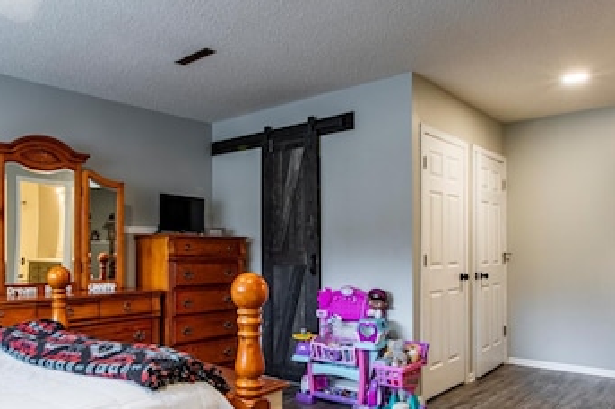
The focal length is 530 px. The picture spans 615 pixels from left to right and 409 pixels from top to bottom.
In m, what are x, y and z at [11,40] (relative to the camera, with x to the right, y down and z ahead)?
(-1.82, -1.00, 3.16)

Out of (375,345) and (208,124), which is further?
(208,124)

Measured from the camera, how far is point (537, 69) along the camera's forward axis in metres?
4.06

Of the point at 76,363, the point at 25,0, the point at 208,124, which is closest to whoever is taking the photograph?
the point at 76,363

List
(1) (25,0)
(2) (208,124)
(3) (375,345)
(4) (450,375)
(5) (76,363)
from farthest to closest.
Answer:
1. (2) (208,124)
2. (4) (450,375)
3. (3) (375,345)
4. (1) (25,0)
5. (5) (76,363)

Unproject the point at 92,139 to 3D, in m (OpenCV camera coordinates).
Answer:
(-1.81, -0.54, 4.30)

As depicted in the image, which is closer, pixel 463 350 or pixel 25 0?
pixel 25 0

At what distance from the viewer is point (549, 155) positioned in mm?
5536

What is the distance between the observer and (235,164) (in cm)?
519

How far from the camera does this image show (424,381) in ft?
13.3

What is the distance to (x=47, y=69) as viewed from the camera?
3.66 m

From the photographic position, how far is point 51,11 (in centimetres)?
281

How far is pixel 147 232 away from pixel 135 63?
1.62m

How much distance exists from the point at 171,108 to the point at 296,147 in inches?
47.6

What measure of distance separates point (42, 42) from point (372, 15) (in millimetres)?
1985

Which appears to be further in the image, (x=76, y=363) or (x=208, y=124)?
(x=208, y=124)

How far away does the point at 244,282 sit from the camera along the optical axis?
1.81 metres

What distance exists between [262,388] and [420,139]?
2699mm

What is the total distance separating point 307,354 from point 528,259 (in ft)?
8.98

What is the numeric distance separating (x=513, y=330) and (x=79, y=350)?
4.83m

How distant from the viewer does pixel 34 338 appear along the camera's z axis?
207cm

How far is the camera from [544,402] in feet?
13.6

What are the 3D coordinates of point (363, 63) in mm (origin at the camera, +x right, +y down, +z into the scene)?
(361, -961, 3849)
